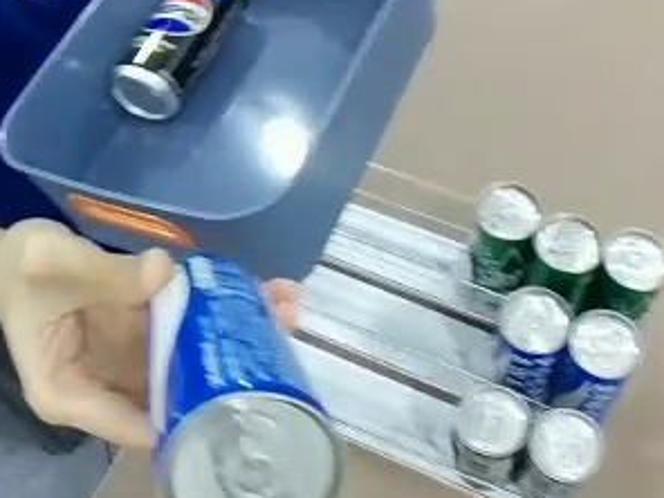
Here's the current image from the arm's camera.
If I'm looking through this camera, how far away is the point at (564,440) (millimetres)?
~530 millimetres
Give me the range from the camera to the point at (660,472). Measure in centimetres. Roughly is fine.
~63 centimetres
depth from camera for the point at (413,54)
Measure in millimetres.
~530 millimetres
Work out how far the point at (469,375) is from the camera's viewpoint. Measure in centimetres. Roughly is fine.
~69 centimetres
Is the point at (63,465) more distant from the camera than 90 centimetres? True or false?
True
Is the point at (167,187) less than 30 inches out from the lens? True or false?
True
